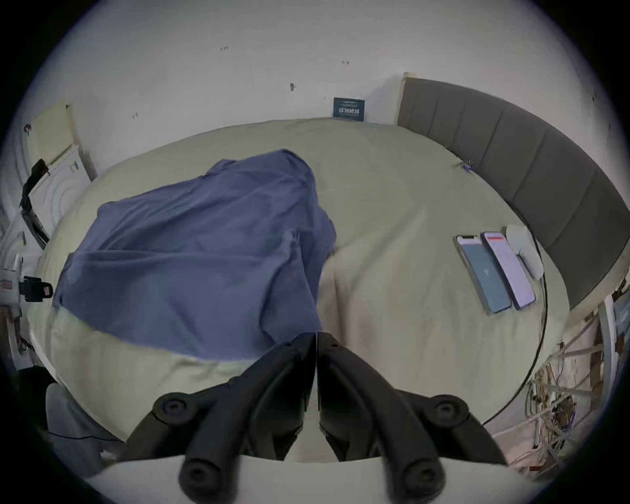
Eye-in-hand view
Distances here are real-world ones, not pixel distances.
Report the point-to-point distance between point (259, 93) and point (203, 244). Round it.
94cm

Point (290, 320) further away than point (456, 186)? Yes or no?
no

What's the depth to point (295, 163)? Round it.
32cm

